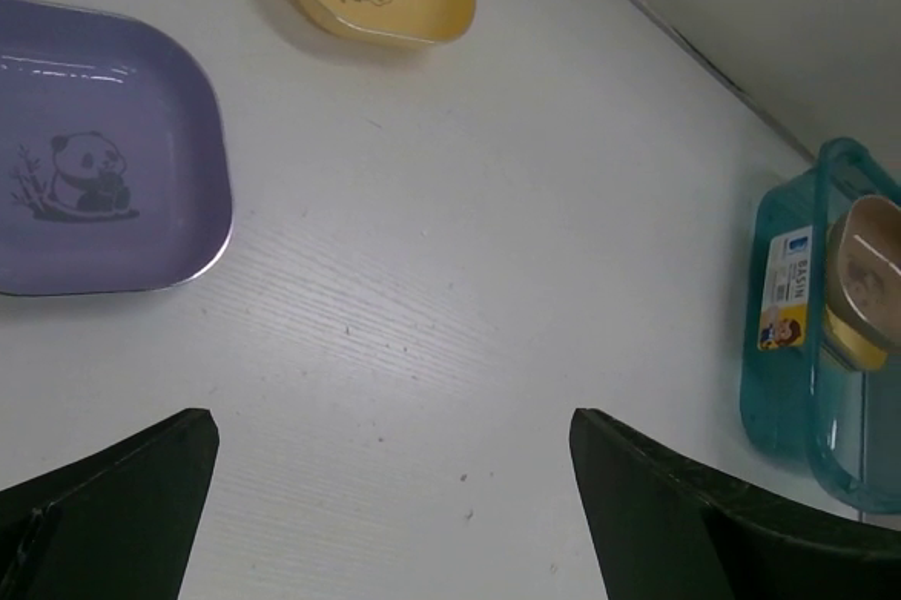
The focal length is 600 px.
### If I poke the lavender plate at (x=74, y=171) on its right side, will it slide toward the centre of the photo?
no

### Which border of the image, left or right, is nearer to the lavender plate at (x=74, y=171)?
left

